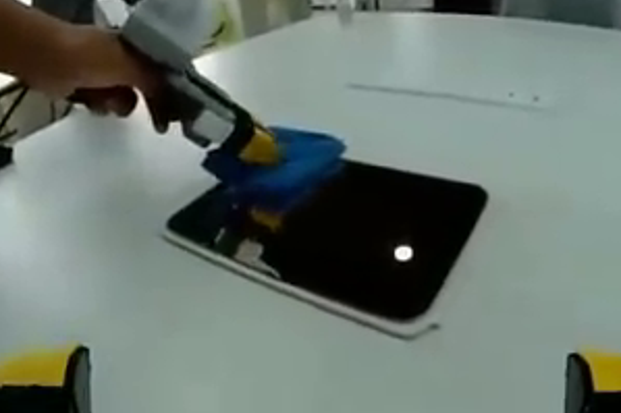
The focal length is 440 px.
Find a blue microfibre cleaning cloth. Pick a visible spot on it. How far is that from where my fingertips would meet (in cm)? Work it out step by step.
Where the fingertips would meet: at (343, 336), depth ≈ 12.8 cm
Blue microfibre cleaning cloth: at (271, 189), depth ≈ 35.9 cm
Forward = object depth - fingertip depth = 35.9 - 12.8 = 23.1 cm
Right of the fingertips ≈ -4.1 cm
Down from the fingertips ≈ -2.9 cm
Distance = √(forward² + right² + down²) = √(23.1² + (-4.1)² + (-2.9)²) = 23.6 cm
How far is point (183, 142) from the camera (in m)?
0.521
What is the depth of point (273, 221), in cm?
33.6
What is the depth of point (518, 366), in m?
0.190
